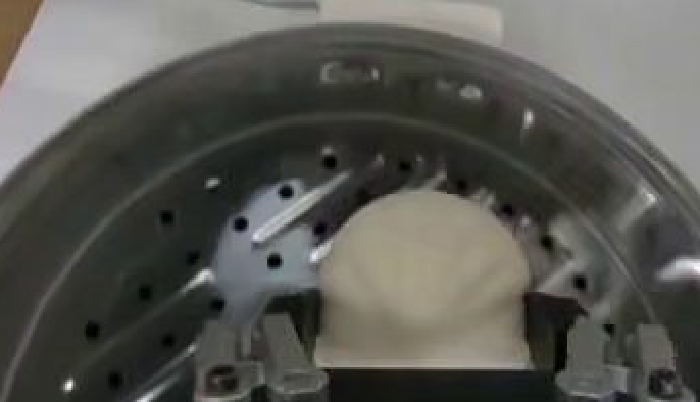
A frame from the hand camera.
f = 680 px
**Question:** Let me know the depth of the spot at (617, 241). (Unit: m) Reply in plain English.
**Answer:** In this image, the depth of the spot at (617, 241) is roughly 0.283 metres.

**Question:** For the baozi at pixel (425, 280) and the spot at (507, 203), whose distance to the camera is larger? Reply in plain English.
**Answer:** Of the baozi at pixel (425, 280) and the spot at (507, 203), the camera is farther from the spot at (507, 203).

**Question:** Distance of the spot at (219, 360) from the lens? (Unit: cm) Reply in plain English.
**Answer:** The distance from the camera to the spot at (219, 360) is 16.9 centimetres.

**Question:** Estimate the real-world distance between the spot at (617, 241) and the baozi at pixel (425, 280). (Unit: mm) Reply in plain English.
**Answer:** The distance from the spot at (617, 241) to the baozi at pixel (425, 280) is 104 millimetres.

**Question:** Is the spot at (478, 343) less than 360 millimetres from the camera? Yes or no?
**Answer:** Yes

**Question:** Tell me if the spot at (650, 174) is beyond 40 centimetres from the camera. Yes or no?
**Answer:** No

